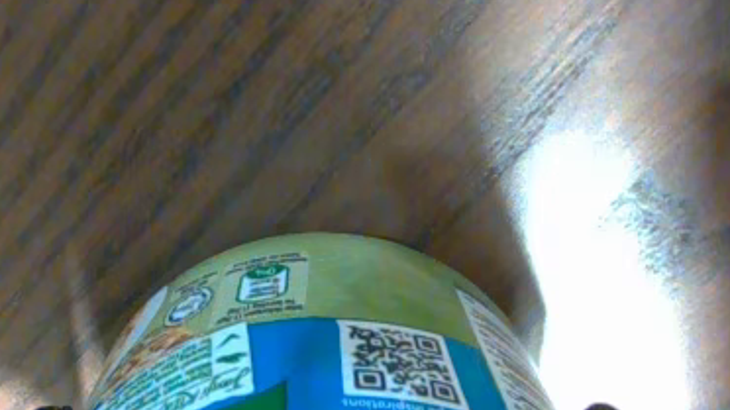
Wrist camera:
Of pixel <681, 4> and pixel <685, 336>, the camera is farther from pixel <685, 336>.
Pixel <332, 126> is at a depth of 8.7 cm.
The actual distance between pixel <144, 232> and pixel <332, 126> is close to 3.1 cm.
